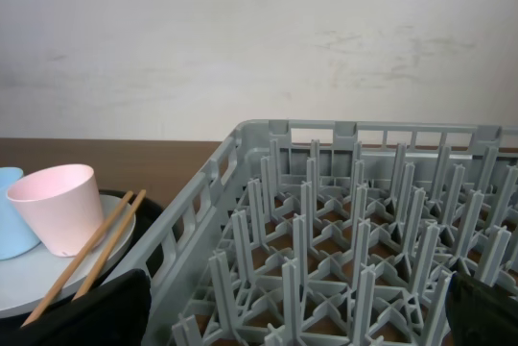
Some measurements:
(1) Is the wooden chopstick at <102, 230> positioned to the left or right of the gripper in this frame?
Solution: left
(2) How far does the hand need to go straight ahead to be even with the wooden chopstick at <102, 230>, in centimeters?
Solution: 21
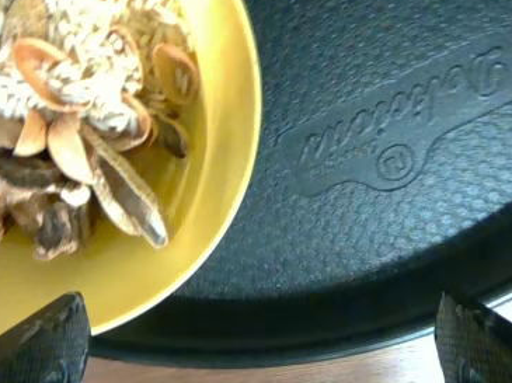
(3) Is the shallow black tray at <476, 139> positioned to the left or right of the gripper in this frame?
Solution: right
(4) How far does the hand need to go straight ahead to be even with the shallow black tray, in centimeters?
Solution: 8
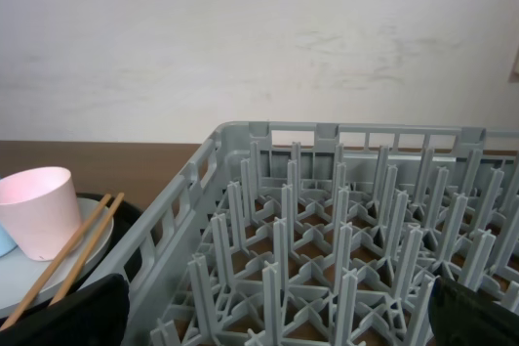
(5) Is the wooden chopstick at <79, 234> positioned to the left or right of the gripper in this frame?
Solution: left
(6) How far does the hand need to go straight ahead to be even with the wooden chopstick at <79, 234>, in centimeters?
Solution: 21
